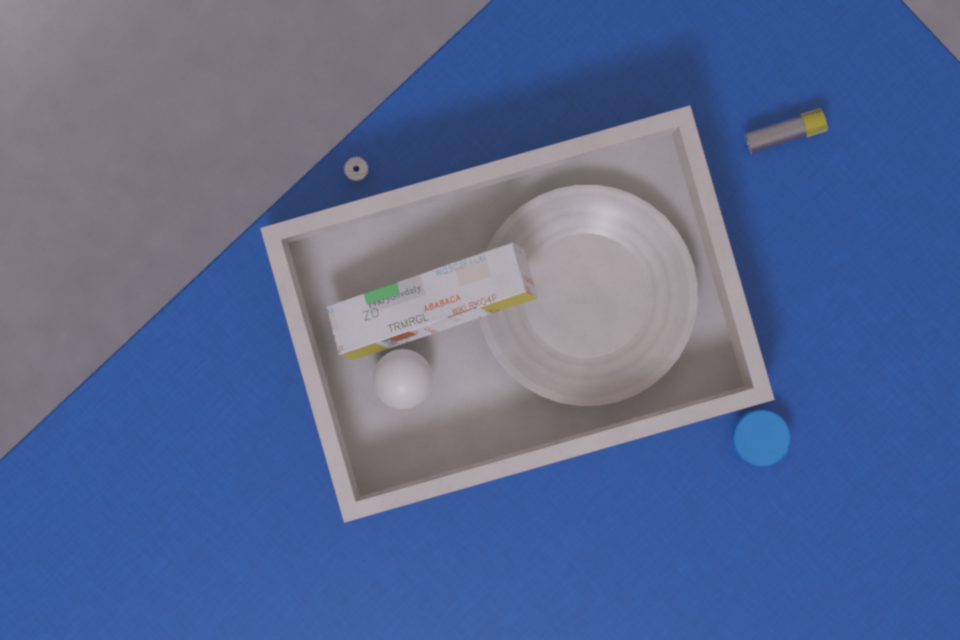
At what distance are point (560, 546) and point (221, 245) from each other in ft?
2.691

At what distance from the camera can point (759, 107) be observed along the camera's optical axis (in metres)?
2.019

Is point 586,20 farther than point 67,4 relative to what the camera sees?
No

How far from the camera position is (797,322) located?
6.618ft

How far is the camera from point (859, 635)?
2.014 meters

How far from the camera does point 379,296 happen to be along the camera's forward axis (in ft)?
6.444

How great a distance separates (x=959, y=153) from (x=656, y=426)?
0.371 m

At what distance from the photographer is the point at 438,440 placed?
6.604ft

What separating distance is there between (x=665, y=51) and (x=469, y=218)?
0.747 feet

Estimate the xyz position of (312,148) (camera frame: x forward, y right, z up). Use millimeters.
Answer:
(2687, -197, 202)

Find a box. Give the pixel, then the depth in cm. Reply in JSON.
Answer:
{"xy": [432, 301], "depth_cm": 194.9}

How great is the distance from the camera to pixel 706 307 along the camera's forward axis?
2014 millimetres

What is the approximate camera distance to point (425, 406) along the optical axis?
6.605 ft

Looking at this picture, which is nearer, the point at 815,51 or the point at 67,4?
the point at 815,51

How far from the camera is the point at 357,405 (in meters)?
2.013

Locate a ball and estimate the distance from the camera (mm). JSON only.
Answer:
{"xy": [402, 379], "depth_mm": 1962}

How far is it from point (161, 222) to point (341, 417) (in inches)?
29.37

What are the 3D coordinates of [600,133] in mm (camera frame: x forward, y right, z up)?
(1944, 102, 159)
